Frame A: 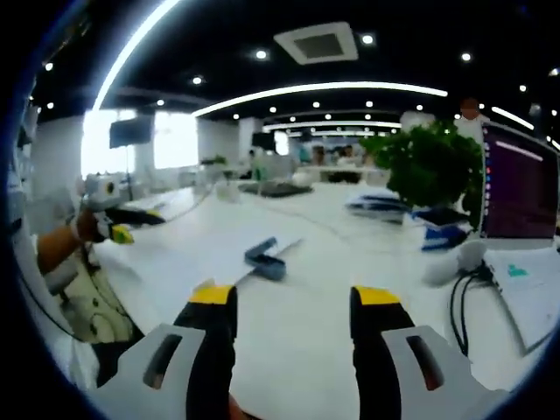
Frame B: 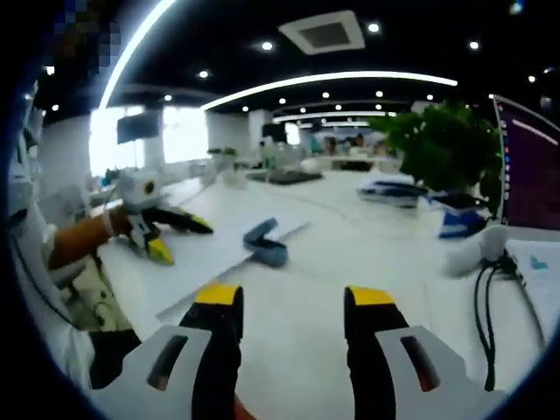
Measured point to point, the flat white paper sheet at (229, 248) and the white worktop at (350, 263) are 0.176 m apart.
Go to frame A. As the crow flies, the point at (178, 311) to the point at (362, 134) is 5.900 m.
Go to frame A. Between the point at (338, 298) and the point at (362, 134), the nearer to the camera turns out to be the point at (338, 298).
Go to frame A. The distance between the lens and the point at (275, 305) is 0.195 m.
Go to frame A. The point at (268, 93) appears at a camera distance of 3.958 m.
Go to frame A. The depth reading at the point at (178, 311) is 0.168 m.
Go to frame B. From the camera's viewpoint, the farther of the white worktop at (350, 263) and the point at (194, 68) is the point at (194, 68).
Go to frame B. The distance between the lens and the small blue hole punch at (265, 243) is 0.238 m.
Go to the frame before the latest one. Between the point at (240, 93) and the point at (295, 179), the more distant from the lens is the point at (240, 93).
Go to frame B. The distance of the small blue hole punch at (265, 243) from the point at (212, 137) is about 5.655 m.
